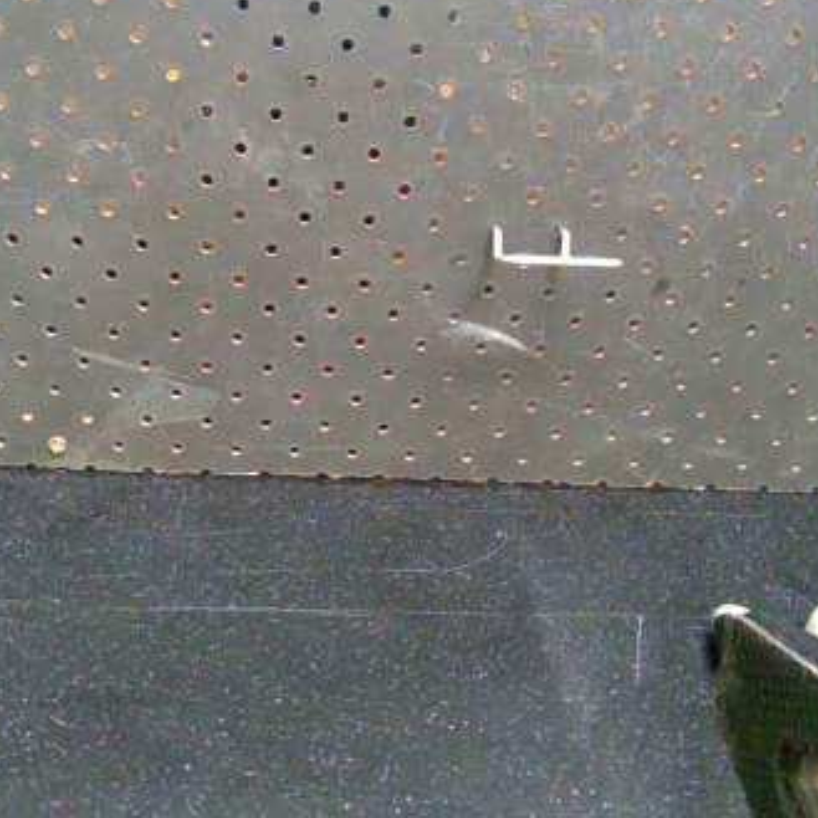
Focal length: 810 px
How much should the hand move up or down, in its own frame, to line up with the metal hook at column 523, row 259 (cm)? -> It's 3.0 centimetres down in the gripper's frame.
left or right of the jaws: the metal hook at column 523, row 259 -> Going by the photo, right.
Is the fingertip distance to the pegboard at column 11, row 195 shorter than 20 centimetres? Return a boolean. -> false
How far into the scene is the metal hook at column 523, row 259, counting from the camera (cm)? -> Estimated at 32.3 centimetres.
